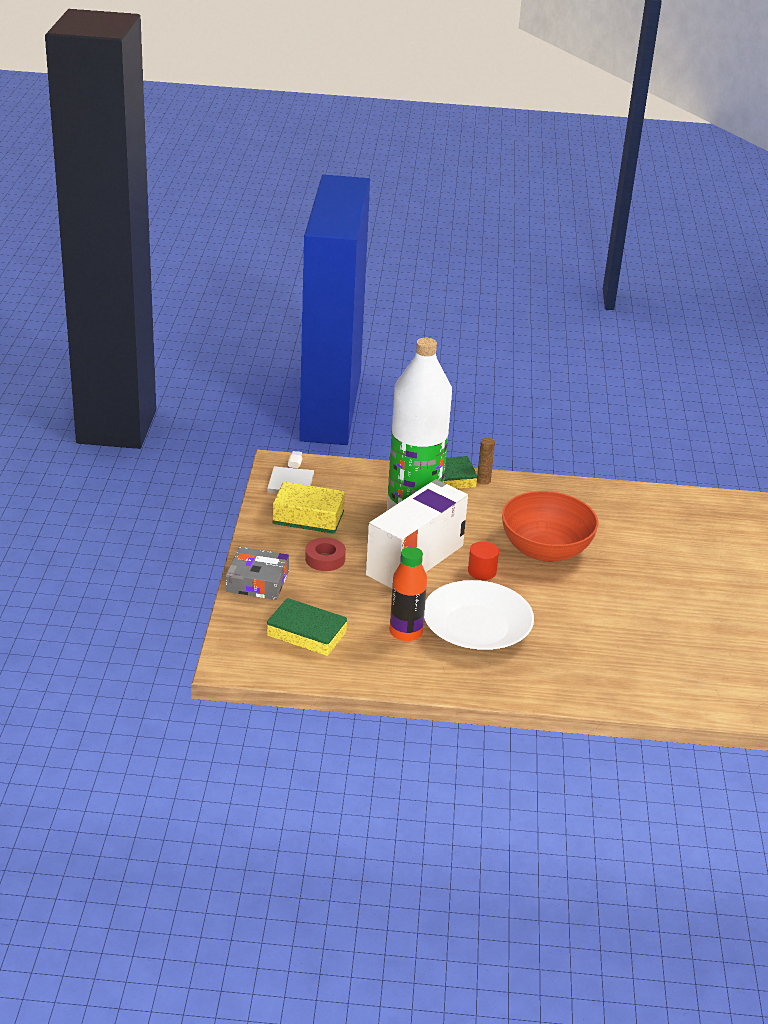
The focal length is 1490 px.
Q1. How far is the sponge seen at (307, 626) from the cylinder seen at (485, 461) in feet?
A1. 1.7 feet

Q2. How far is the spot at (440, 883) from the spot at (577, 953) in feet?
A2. 1.0 feet

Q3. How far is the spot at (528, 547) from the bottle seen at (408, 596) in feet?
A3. 0.9 feet

